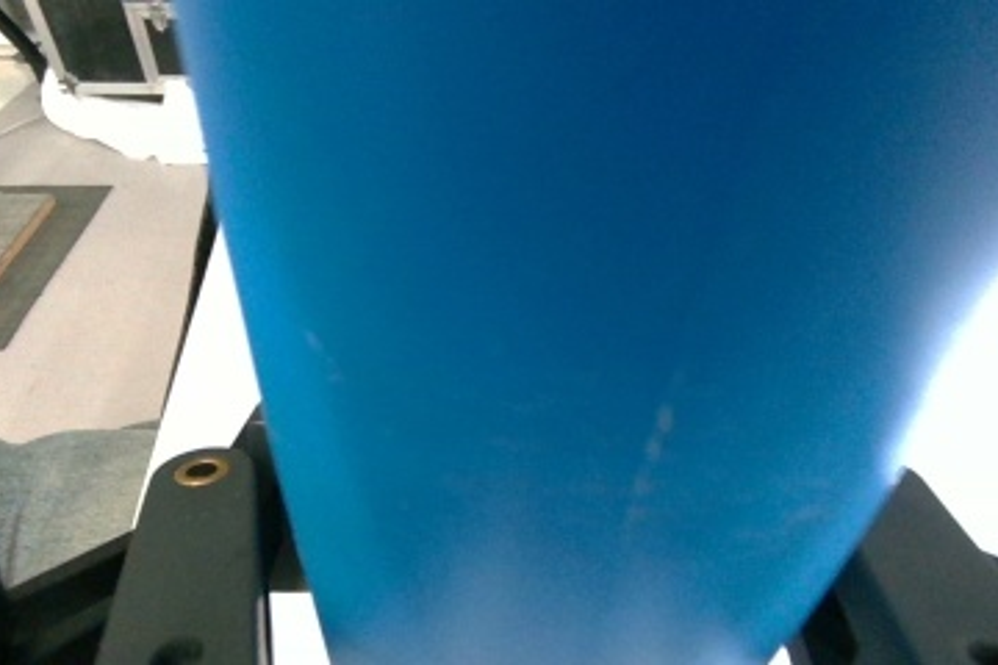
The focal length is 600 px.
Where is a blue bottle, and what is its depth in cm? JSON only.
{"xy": [575, 275], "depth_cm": 4.2}
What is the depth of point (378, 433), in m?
0.05
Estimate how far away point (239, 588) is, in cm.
6.0
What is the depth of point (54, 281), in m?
1.30
